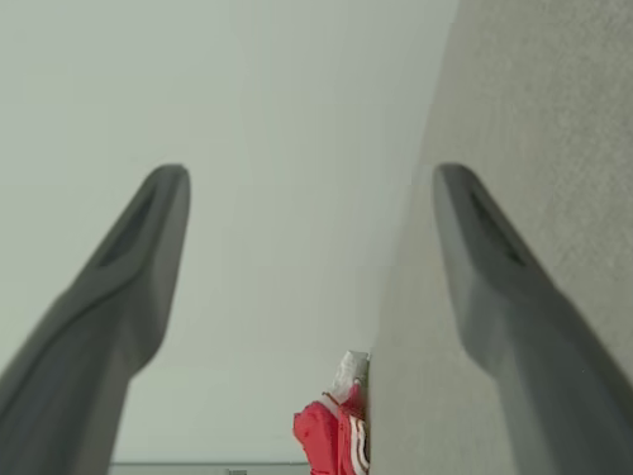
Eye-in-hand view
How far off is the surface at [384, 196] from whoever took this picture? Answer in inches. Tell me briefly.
About 31.3 inches from the camera.
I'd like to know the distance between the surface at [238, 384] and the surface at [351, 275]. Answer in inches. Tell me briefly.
Roughly 12.7 inches in a straight line.
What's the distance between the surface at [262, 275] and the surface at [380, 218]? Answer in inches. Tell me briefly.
roughly 7.6 inches
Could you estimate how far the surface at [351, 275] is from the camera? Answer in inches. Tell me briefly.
Depth: 35.4 inches.
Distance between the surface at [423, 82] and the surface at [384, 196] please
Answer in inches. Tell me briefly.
That's roughly 6.8 inches.
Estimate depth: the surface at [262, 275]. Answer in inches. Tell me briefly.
The surface at [262, 275] sits about 35.2 inches away.
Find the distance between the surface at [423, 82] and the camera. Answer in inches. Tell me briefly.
Approximately 26.6 inches.
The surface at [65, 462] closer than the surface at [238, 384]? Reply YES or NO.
YES
